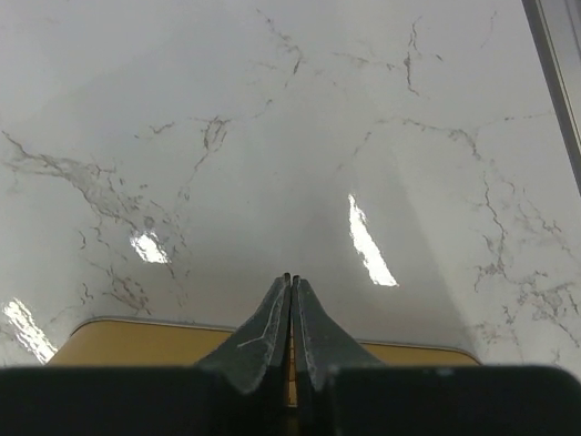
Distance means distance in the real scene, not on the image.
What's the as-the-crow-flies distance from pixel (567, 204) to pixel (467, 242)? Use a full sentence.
In the real scene, pixel (567, 204) and pixel (467, 242) are separated by 0.040 metres, point to point.

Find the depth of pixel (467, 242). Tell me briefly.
Pixel (467, 242) sits 0.167 metres from the camera.

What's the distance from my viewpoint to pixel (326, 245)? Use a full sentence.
Seen from the camera, pixel (326, 245) lies at a depth of 0.168 metres.

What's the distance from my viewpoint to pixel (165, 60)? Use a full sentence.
In this image, the depth of pixel (165, 60) is roughly 0.150 metres.

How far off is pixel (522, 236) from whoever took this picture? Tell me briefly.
From the lens, pixel (522, 236) is about 0.166 metres away.

